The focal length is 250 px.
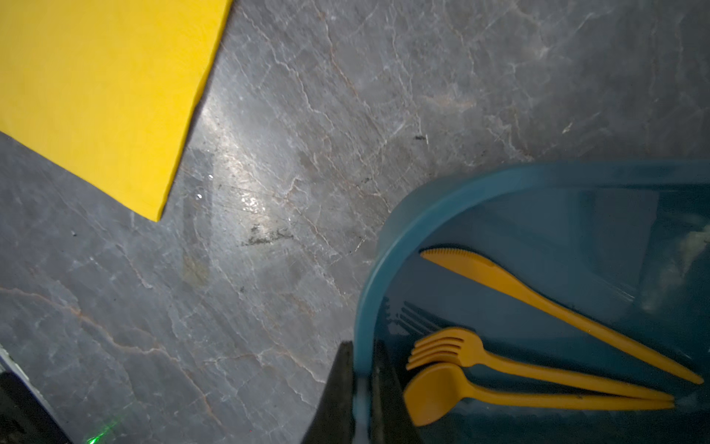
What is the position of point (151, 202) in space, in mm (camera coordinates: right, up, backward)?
(-130, 7, -156)

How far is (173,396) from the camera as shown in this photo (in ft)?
0.65

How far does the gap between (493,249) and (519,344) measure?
0.06 metres

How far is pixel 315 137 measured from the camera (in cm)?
14.0

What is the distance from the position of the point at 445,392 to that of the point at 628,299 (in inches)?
4.37

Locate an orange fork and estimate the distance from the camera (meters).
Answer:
(460, 352), 0.138 meters

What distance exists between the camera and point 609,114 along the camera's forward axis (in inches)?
4.91

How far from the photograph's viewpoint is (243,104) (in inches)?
5.44

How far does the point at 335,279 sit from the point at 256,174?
0.08 m

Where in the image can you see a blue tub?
[422, 204]

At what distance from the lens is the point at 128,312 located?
0.592ft

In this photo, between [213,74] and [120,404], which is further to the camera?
[120,404]

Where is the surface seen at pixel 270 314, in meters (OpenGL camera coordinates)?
(-0.061, -0.065, -0.172)

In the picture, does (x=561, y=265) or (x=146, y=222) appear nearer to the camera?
(x=561, y=265)

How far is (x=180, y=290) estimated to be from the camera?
172 mm

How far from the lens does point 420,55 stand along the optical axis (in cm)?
12.6

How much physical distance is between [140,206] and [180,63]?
0.281 ft

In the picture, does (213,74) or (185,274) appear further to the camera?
(185,274)

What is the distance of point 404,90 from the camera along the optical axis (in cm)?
13.0
